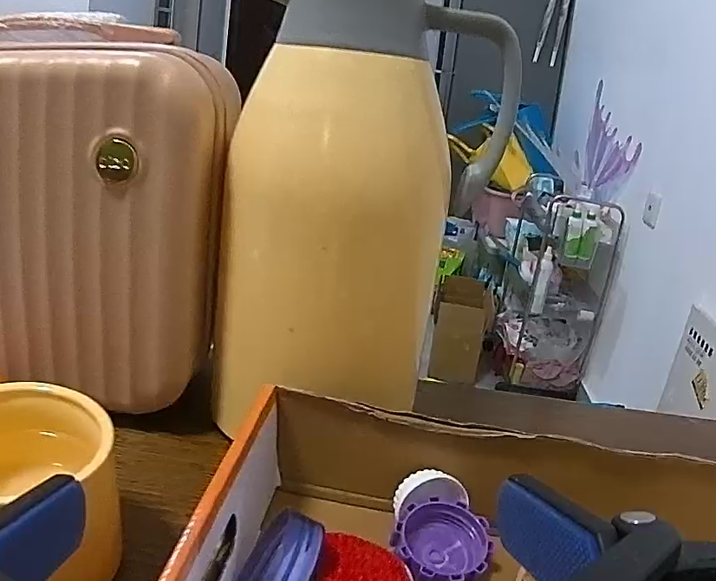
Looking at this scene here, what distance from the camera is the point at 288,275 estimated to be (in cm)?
36.9

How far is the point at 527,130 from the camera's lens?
2.342m

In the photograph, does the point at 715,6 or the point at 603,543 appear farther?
the point at 715,6

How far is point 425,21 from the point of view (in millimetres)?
363

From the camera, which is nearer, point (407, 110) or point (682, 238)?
point (407, 110)

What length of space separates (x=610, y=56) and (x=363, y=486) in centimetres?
224.5

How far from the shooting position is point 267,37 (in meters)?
4.403

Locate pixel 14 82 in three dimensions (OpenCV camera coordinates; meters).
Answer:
(-0.193, -0.122, 0.321)

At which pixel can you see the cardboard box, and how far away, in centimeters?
[537,449], 34.6 centimeters

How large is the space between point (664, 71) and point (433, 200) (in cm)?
168.5

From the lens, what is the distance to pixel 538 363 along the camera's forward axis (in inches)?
82.97

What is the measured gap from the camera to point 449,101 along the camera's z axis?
2812mm

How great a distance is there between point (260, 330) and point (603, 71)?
226.9 cm

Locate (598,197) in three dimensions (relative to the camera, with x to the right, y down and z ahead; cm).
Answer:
(85.5, -33.1, 217.3)

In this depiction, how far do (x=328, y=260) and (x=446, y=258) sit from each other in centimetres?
237.8

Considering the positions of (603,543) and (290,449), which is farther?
(290,449)

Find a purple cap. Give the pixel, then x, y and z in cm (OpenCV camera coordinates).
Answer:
(440, 544), at (4.6, 13.4, 32.4)

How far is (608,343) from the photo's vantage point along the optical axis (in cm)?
192.6

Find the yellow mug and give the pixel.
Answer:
(17,479)

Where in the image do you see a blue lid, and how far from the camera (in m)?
(270, 566), 0.237 m

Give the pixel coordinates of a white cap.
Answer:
(425, 490)

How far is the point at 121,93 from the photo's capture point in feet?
1.069
